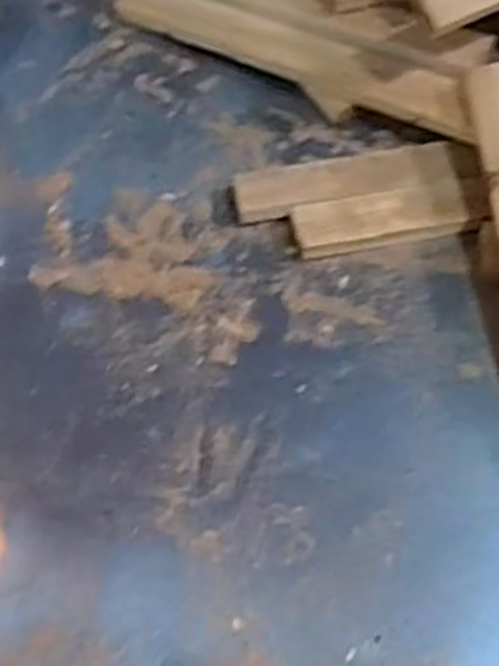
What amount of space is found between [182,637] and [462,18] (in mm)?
588

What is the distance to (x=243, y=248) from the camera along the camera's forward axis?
792 millimetres

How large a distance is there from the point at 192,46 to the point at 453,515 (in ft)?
2.01

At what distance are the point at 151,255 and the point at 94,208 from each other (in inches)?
3.34

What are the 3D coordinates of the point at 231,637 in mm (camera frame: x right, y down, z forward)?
(-13, 218, 589)

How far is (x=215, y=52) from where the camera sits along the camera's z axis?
0.96 metres

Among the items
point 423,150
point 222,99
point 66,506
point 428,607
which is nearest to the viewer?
point 428,607

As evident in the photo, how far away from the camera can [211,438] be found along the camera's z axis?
682 mm

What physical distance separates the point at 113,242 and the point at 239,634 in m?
0.39

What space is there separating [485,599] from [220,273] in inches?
14.33

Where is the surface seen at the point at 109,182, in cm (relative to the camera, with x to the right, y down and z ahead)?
(-14.0, -15.1, 84.8)

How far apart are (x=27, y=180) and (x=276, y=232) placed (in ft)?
0.85

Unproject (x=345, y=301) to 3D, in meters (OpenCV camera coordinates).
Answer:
(0.087, -0.028, 0.756)

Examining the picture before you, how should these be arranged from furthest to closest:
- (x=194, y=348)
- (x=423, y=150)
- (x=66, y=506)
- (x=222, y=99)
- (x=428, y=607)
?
(x=222, y=99), (x=423, y=150), (x=194, y=348), (x=66, y=506), (x=428, y=607)

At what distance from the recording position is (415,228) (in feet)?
2.56

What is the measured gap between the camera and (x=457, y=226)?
2.525 ft

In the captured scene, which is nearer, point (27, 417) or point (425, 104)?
point (27, 417)

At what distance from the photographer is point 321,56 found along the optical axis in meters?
0.90

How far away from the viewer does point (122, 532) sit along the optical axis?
643mm

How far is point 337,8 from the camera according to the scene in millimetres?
899

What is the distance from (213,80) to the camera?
932mm

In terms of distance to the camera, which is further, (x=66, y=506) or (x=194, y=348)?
(x=194, y=348)
